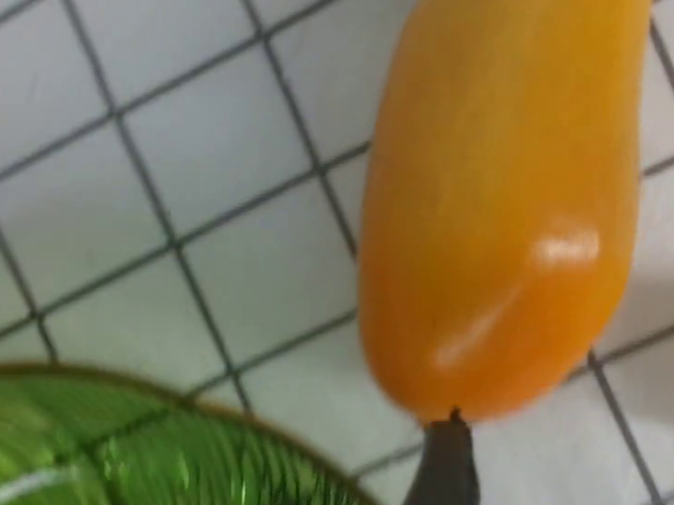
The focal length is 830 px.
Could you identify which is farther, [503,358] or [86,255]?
[86,255]

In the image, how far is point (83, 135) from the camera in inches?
10.32

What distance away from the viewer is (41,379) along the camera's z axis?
236 mm

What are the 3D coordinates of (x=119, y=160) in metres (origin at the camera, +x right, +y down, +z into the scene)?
(-0.066, -0.028, 0.259)

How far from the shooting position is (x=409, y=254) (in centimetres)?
18.7

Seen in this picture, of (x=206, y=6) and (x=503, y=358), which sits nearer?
(x=503, y=358)

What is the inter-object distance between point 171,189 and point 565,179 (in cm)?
12.7

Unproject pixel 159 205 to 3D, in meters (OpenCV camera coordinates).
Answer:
(-0.054, -0.014, 0.257)

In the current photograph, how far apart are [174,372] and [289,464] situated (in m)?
0.05

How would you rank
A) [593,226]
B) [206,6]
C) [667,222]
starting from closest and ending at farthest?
[593,226]
[667,222]
[206,6]

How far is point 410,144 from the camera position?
7.53 inches

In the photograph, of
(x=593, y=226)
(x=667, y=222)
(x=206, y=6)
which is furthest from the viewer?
(x=206, y=6)

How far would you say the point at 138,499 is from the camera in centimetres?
25.4

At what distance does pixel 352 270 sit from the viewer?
244 millimetres

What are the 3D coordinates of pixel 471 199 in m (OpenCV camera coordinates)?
(0.029, -0.011, 0.178)

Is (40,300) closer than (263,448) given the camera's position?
No

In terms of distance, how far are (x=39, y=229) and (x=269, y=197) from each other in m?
0.07

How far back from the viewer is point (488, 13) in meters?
0.18

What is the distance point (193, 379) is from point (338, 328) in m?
0.05

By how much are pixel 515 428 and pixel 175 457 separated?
0.324 ft

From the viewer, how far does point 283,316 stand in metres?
0.25

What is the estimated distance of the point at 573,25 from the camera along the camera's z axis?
181mm
